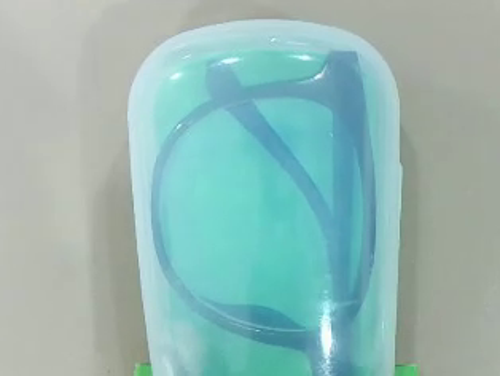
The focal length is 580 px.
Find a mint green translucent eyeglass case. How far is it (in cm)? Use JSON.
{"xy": [265, 118], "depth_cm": 11.2}
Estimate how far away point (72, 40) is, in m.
0.139
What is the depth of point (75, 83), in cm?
14.1
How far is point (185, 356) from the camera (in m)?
0.117
